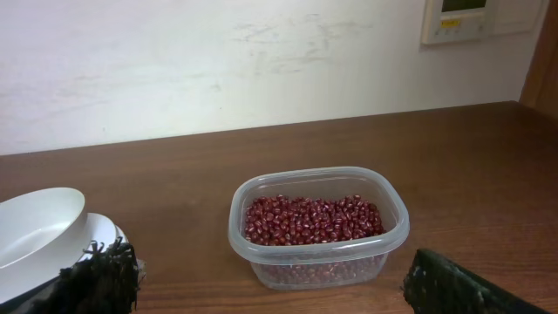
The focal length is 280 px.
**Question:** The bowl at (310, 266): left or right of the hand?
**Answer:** Right.

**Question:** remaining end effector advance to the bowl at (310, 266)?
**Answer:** 0.109 meters.

